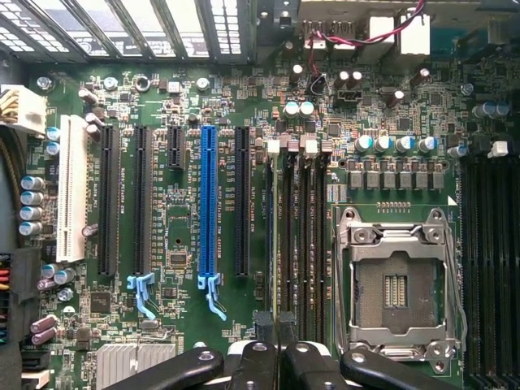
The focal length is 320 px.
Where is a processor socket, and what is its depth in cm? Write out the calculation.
Location: (396, 284)
Opposite edges: (335, 289), (459, 291)
Apparent size = √((459 - 335)² + (291 - 289)²) = 124 px
Physical size ≈ 7.9 cm
Depth = focal length · physical size / apparent size = 320 · 7.9 / 124 = 20.4 cm
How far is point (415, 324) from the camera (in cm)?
19.9
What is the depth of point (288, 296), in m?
0.198
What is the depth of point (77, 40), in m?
0.182
